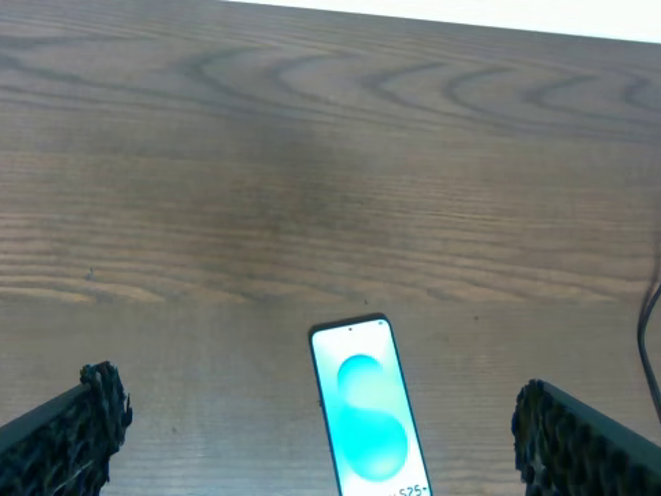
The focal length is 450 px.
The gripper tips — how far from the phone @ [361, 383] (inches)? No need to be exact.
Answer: ~12 inches
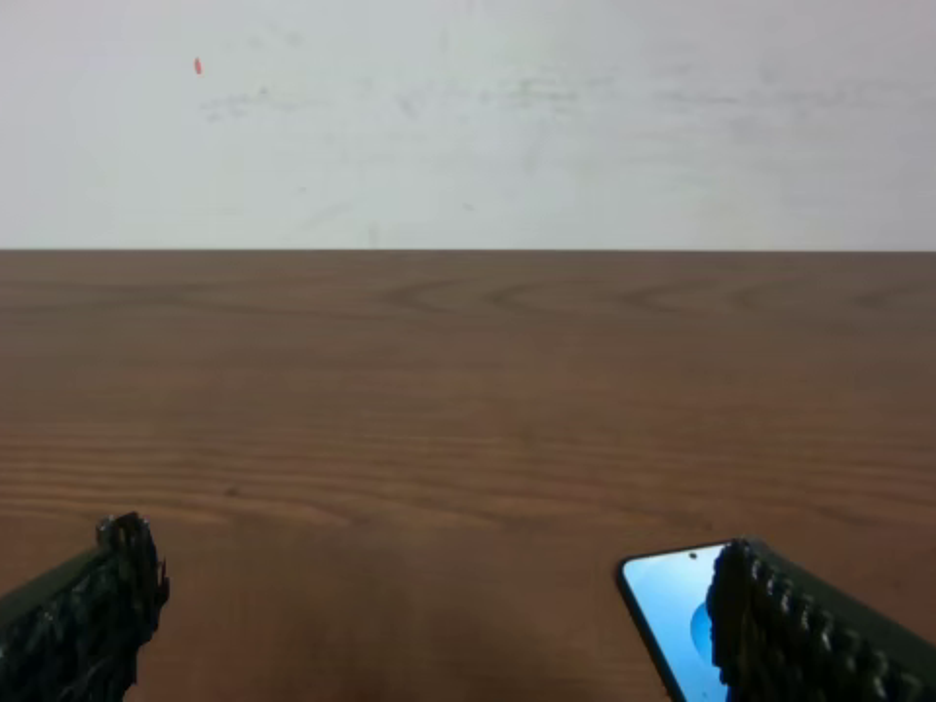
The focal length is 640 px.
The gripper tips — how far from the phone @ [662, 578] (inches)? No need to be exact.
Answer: ~9 inches
